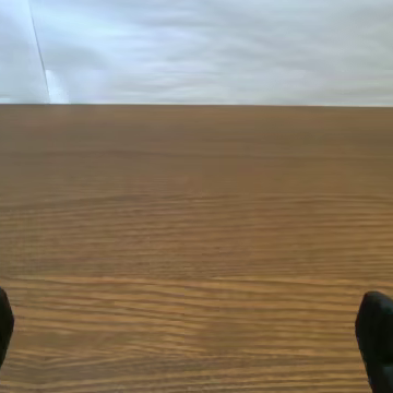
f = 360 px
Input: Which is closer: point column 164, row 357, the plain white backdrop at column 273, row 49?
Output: Point column 164, row 357.
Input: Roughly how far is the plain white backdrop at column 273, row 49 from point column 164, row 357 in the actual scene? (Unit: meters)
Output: 0.487 meters.
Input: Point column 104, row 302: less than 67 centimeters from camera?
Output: Yes.
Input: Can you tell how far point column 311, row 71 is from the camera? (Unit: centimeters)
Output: 58.9 centimeters.
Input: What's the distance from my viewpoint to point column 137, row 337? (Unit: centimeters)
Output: 26.6 centimeters.
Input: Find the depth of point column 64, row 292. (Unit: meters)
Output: 0.297 meters.
